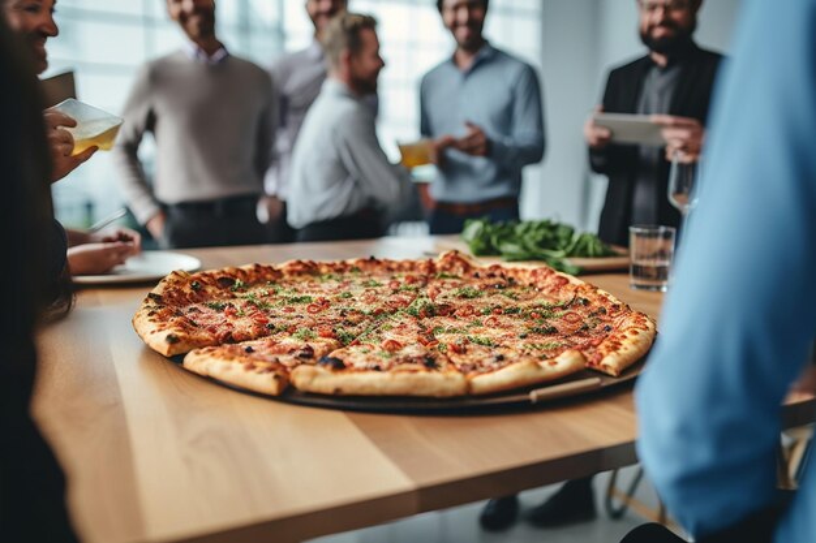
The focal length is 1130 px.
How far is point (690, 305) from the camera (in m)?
0.947
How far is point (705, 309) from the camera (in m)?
0.940
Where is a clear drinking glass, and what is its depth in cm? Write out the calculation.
Pixel: (90, 125)
Edges: (59, 103), (112, 141)
Size in the image = √((112 − 59)² + (141 − 103)²) = 65 px
Physical size ≈ 8.3 cm
Distance from the camera = focal length × physical size ÷ size in the image = 1130 × 8.3 ÷ 65 = 144.3 cm
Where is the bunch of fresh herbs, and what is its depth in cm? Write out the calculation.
Pixel: (533, 242)
Edges: (462, 233), (615, 253)
Size in the image = √((615 − 462)² + (253 − 233)²) = 154 px
Physical size ≈ 24.5 cm
Distance from the camera = focal length × physical size ÷ size in the image = 1130 × 24.5 ÷ 154 = 179.8 cm
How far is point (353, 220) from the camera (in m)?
2.242
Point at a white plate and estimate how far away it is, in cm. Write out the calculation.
Pixel: (142, 268)
Edges: (74, 281), (198, 259)
Size in the image = √((198 − 74)² + (281 − 259)²) = 126 px
Physical size ≈ 18.6 cm
Distance from the camera = focal length × physical size ÷ size in the image = 1130 × 18.6 ÷ 126 = 166.8 cm
